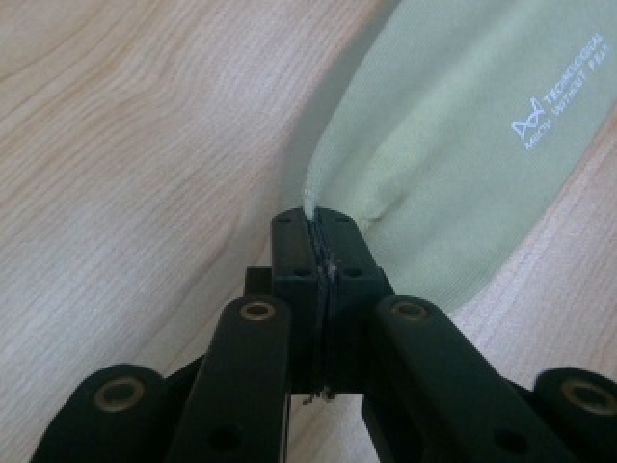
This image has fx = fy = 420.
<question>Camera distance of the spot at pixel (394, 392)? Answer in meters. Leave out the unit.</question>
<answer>0.07</answer>
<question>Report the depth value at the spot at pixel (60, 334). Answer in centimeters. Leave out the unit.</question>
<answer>11</answer>
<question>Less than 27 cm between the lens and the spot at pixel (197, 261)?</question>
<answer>yep</answer>
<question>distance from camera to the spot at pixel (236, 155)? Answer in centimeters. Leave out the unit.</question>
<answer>13</answer>
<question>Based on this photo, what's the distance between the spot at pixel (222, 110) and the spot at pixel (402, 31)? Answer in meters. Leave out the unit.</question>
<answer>0.06</answer>
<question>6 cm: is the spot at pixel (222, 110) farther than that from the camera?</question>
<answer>yep</answer>
